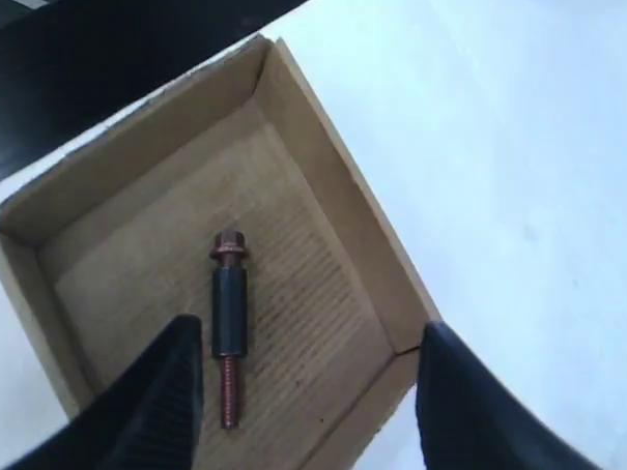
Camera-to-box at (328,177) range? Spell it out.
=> Two hundred thirty-five millimetres.
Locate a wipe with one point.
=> Wipe not visible.
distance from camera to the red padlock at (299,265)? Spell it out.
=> Not in frame.
